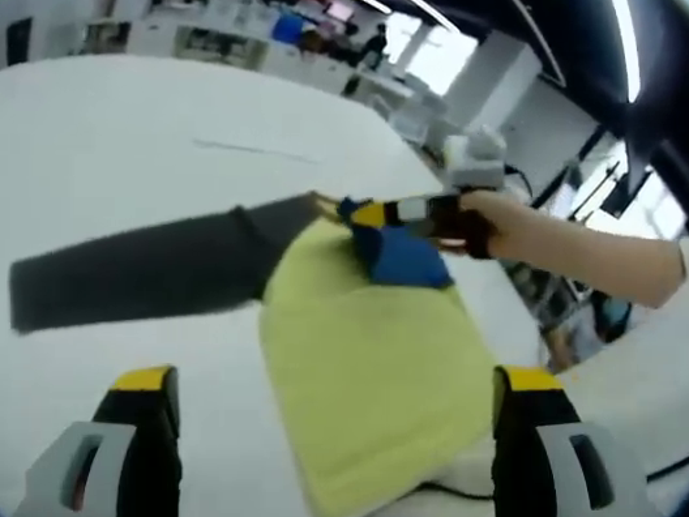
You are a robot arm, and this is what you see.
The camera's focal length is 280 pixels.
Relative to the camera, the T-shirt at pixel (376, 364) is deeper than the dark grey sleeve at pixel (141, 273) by seven centimetres.
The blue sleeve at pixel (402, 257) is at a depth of forty-six centimetres.
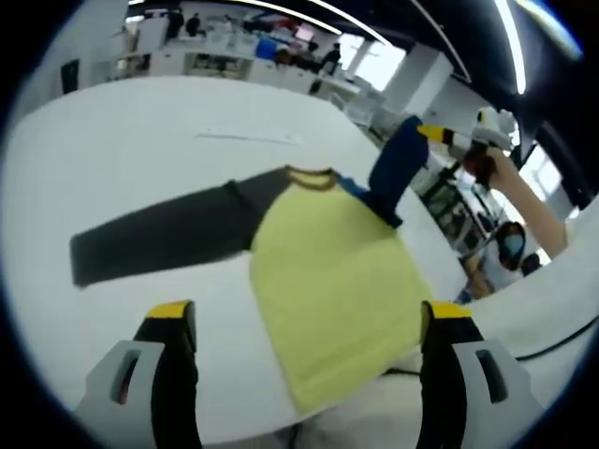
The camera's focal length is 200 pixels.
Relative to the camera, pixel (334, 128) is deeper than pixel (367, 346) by fifty-two centimetres.
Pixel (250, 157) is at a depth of forty-two centimetres.
